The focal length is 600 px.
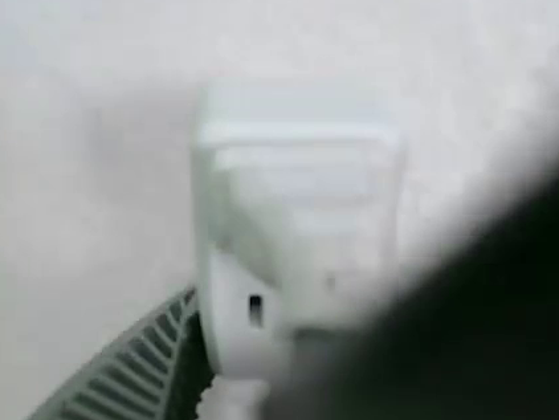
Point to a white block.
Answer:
[300, 206]

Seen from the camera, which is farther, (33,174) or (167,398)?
(33,174)

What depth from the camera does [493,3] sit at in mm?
123

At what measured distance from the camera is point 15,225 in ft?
0.481

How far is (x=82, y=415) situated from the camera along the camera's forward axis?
88 millimetres

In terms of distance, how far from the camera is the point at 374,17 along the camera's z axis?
0.126m

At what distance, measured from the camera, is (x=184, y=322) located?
0.111m

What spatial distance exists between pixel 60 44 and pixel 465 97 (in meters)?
0.090

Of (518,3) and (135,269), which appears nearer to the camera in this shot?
(518,3)

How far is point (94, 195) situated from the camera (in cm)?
14.3

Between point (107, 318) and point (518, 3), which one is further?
point (107, 318)

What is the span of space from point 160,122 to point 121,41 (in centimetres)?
2.0

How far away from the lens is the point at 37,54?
0.440ft

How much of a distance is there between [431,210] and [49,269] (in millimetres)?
94

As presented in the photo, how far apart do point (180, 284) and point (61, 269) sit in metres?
0.030

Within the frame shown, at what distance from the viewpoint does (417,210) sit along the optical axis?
0.137m

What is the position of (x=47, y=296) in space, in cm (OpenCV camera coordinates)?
(-5.9, 2.2, 15.1)

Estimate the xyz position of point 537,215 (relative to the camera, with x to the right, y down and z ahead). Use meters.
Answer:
(0.057, 0.001, 0.134)
